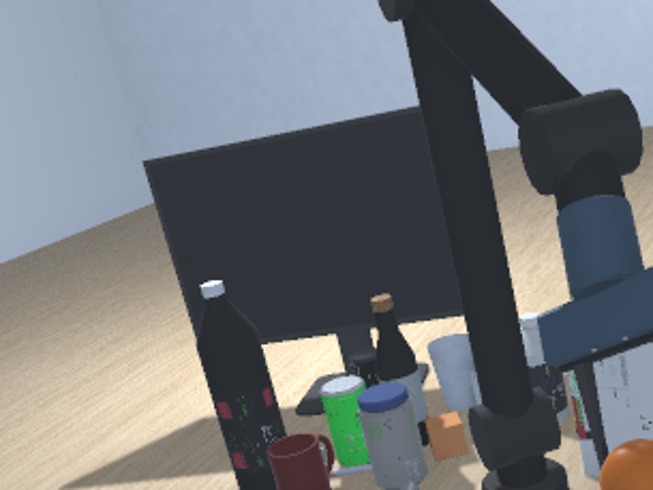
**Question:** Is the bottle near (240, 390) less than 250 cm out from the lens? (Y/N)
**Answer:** Y

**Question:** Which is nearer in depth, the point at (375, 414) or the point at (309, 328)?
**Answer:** the point at (375, 414)

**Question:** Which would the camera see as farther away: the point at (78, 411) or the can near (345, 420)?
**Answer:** Looks like the point at (78, 411).

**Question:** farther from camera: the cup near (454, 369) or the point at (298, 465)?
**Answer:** The cup near (454, 369) is further away.

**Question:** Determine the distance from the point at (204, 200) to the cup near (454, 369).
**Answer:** I get 52 cm.

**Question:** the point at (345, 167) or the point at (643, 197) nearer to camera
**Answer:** The point at (345, 167) is in front.

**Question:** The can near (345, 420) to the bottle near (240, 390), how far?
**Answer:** 16 cm or so.

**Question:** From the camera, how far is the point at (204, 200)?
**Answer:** Close to 163 cm.

